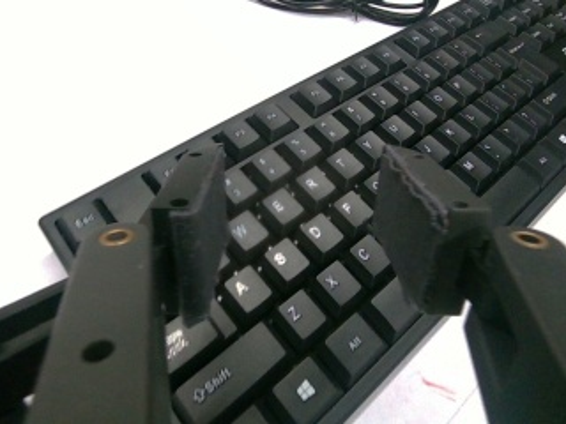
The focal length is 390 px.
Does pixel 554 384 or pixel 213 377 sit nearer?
pixel 554 384

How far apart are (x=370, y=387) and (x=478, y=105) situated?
160 mm

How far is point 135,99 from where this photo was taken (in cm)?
20.6

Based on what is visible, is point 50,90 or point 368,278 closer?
point 368,278

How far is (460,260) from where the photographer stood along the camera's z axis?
83 millimetres

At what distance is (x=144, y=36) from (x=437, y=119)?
0.181 meters

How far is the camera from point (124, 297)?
0.064 metres

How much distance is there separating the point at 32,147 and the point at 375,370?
0.182m

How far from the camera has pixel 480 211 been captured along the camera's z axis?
0.259 feet

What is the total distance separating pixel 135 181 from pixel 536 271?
0.467 feet

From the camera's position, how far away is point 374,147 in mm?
181

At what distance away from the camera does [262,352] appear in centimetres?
12.9

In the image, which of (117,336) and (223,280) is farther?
(223,280)

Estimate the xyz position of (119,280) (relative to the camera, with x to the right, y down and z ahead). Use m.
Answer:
(-0.029, 0.012, 0.067)

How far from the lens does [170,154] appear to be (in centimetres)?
16.7

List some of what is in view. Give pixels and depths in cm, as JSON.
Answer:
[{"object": "black keyboard", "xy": [430, 98], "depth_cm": 20.4}]

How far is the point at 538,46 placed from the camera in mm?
248

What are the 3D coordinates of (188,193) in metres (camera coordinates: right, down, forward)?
(-0.021, -0.004, 0.086)
